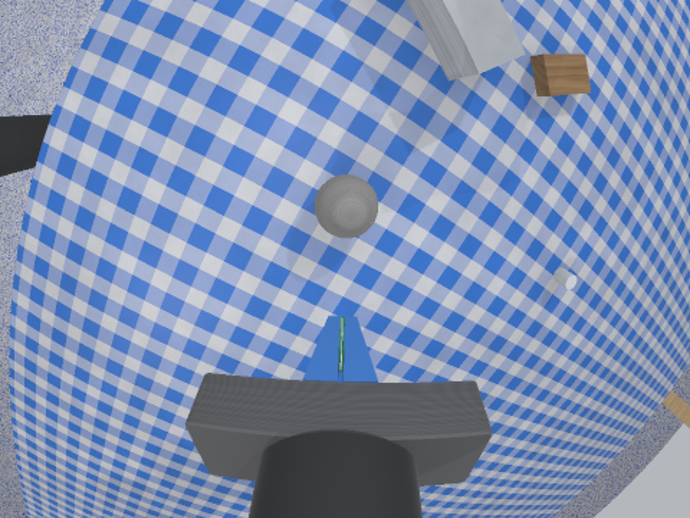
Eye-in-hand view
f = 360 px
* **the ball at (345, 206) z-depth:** 0.204m.
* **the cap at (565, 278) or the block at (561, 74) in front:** The block.
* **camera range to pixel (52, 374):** 0.255m.
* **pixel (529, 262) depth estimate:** 0.284m.
